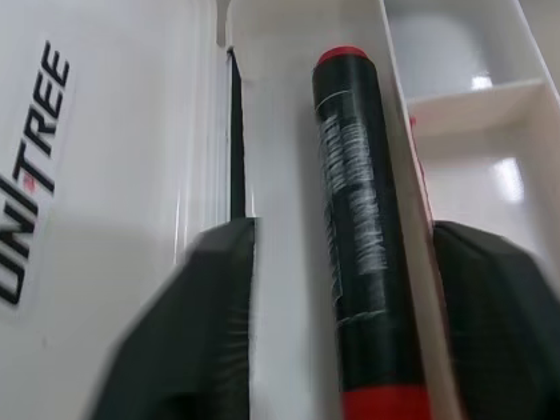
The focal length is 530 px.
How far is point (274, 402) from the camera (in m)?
0.115
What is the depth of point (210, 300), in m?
0.072
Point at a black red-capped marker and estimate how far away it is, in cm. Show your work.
Pixel: (358, 267)
Edges: (332, 290), (408, 281)
Apparent size = √((408 - 332)² + (290 - 281)²) = 77 px
Actual size ≈ 1.7 cm
Distance from the camera = focal length × actual size / apparent size = 530 × 1.7 / 77 = 11.7 cm
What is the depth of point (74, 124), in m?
0.112
